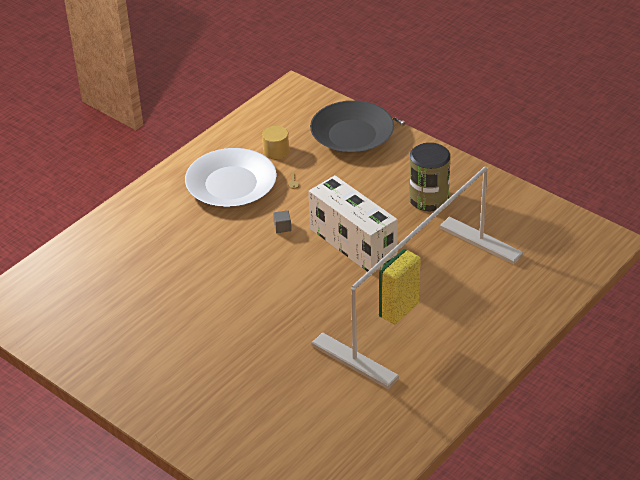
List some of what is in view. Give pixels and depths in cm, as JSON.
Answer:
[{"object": "can", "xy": [429, 176], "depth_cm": 255.4}, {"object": "plate", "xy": [230, 177], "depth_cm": 269.8}]

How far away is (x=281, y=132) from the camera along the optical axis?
273.1cm

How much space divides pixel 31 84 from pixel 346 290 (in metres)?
2.088

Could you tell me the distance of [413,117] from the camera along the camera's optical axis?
408.3 cm

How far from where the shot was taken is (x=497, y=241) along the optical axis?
2.531 meters

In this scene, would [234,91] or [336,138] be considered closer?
[336,138]

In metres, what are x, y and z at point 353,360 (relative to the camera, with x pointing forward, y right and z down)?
(2.326, 0.055, 0.198)

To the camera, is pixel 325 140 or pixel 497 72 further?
pixel 497 72

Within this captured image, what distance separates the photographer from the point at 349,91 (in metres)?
4.185

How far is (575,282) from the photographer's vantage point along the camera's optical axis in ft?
8.086

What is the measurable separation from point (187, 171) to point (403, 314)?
0.589 m

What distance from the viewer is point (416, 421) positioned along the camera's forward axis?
2.241 m

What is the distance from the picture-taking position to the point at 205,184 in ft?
8.808

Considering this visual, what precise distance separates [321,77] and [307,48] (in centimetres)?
16.0

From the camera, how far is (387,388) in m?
2.290

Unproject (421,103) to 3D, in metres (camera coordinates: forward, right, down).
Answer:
(4.132, 0.297, -0.399)

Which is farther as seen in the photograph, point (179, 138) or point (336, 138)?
point (179, 138)

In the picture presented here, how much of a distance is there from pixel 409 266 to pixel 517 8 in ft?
7.856
